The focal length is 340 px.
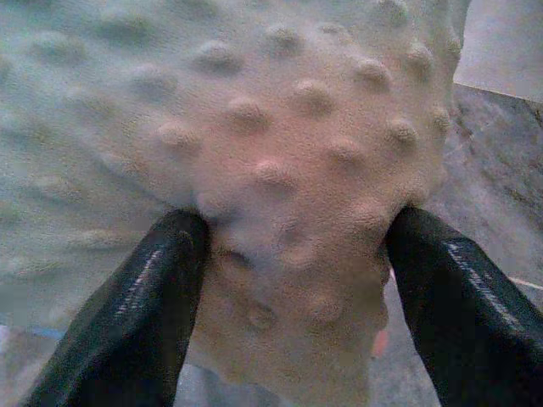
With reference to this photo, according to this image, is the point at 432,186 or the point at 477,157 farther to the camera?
the point at 477,157

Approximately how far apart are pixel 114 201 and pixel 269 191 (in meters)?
0.044

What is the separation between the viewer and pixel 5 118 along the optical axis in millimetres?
90

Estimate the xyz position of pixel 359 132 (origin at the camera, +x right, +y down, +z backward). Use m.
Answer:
(0.023, -0.018, -0.092)

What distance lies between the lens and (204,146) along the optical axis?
89 millimetres

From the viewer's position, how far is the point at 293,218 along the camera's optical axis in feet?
0.286

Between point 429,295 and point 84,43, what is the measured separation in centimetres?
10.6

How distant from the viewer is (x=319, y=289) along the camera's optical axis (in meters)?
0.091

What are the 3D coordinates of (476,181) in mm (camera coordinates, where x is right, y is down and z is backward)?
(319, -30, -545)

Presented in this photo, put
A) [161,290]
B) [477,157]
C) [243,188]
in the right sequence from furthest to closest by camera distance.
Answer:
1. [477,157]
2. [243,188]
3. [161,290]

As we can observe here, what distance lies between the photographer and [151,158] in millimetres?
90

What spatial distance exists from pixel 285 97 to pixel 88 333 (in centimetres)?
6.9

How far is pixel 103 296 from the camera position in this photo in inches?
2.43

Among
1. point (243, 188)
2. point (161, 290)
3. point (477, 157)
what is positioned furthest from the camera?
point (477, 157)

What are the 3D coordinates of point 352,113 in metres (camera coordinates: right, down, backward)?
(0.021, -0.024, -0.093)

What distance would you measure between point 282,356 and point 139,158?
69 mm

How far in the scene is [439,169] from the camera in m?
0.105

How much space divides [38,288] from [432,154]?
4.77 inches

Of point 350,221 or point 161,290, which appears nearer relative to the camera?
point 161,290

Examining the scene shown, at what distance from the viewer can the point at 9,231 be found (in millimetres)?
95

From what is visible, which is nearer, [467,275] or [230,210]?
[467,275]

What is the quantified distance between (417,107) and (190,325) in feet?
0.285

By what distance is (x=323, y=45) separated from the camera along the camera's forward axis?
9.8cm
